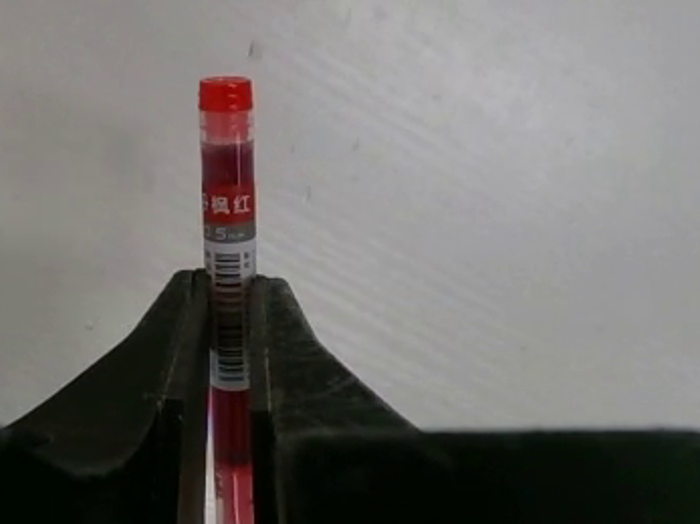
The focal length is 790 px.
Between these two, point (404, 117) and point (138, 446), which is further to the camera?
point (404, 117)

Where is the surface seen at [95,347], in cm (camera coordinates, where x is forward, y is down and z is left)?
(20.6, 2.3, 6.8)

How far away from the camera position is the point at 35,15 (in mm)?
185

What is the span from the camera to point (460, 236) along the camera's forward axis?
226 mm

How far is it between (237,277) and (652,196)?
0.490ft

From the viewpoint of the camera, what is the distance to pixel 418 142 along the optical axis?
21.7 centimetres

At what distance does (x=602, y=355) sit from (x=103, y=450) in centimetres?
20.0

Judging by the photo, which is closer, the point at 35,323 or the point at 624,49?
the point at 35,323

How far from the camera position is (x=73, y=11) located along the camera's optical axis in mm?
187

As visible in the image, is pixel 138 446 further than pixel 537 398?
No

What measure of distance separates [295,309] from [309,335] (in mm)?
13

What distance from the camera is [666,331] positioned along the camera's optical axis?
249mm

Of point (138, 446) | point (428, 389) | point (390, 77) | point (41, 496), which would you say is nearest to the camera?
point (41, 496)

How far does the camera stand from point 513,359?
23.8cm

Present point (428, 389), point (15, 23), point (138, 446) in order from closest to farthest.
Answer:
point (138, 446)
point (15, 23)
point (428, 389)

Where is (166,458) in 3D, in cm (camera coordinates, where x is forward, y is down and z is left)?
(7.2, 1.8, 1.7)

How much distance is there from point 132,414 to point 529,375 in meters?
0.176

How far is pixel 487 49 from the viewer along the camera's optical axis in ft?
0.709

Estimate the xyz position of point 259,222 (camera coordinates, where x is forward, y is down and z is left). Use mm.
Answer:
(210, -11, 25)

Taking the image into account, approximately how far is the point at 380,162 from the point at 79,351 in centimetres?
9.5

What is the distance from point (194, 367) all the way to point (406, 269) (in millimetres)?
130

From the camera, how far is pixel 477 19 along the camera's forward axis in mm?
214

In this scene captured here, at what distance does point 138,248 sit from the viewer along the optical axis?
203mm
